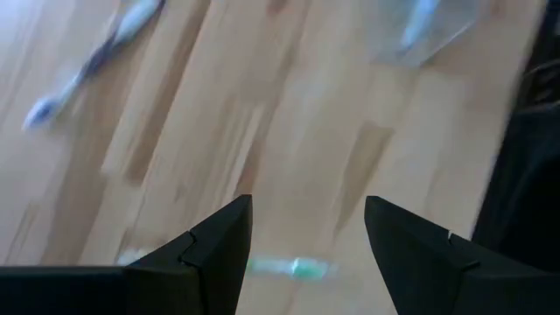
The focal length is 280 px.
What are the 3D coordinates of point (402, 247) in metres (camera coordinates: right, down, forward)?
(0.033, 0.024, 0.078)

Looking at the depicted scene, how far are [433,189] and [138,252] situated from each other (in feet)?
0.956

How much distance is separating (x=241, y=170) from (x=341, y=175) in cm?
9.7

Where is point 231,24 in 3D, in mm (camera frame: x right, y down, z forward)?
(-50, -136, 282)

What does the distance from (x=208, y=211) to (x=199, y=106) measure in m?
0.103

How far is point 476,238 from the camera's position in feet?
0.888

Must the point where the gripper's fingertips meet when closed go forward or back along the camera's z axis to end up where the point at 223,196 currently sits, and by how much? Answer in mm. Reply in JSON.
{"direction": "forward", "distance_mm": 164}

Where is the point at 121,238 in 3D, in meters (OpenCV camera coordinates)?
(-0.155, 0.076, 0.271)

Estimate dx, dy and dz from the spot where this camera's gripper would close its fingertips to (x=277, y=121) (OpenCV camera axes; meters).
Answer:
(-0.014, -0.057, 0.168)

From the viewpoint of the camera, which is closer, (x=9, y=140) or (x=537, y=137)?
(x=537, y=137)

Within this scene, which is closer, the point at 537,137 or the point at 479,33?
the point at 537,137

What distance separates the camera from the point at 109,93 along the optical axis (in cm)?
27.8

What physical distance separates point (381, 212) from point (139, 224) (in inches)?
9.95

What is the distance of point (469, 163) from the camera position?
275 millimetres

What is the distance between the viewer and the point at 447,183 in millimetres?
274

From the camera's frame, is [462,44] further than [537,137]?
Yes

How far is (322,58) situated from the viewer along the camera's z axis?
28.0cm

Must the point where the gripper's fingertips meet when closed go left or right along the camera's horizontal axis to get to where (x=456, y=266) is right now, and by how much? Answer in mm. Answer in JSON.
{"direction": "right", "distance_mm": 26}

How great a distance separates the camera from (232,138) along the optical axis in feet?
0.907

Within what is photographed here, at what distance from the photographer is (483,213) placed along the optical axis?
272mm

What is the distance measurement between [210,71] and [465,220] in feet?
0.946

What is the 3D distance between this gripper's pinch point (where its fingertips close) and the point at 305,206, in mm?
166

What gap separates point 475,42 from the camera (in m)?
0.281

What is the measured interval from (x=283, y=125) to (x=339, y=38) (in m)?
0.104

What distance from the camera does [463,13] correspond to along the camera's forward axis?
11.12 inches
